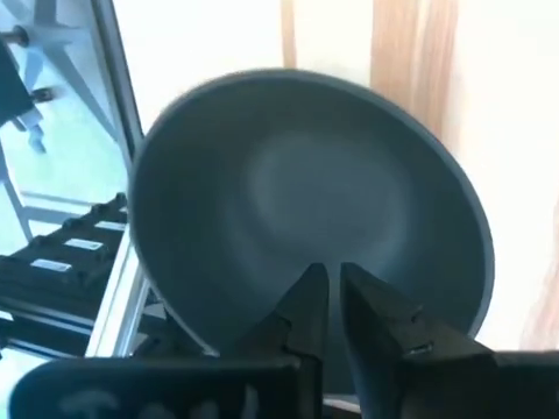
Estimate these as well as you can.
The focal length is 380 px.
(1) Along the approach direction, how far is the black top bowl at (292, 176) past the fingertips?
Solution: Roughly 3.5 inches.
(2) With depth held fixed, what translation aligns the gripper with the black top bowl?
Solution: Left 0.5 inches / up 0.2 inches.
